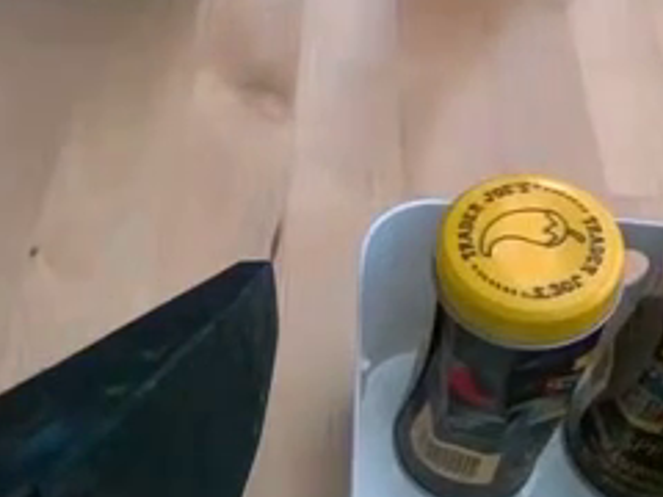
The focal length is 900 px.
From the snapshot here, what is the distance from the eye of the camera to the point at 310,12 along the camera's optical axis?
0.45 m

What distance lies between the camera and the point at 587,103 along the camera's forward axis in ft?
1.40

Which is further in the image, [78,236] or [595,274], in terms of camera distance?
[78,236]

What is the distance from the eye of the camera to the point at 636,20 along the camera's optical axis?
18.51 inches

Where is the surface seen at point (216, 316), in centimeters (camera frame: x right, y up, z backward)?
(-1.1, -0.6, -9.3)

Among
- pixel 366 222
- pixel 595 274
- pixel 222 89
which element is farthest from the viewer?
pixel 222 89

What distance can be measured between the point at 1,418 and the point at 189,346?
0.02m

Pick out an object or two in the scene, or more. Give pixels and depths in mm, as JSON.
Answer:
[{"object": "yellow-capped jars", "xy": [529, 260], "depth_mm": 224}]

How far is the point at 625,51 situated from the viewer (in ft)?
1.49

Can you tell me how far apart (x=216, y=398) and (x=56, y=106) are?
0.33 meters

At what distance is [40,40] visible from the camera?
423 millimetres

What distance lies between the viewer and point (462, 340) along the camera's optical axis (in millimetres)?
237

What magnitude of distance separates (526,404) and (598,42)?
269 mm

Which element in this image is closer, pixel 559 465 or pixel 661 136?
pixel 559 465

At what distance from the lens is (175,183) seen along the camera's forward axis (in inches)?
14.92

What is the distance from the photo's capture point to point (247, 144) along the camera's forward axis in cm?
39.4

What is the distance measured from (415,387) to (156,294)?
0.370 feet

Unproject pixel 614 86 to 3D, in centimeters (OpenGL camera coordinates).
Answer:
(14.2, 8.1, -43.7)
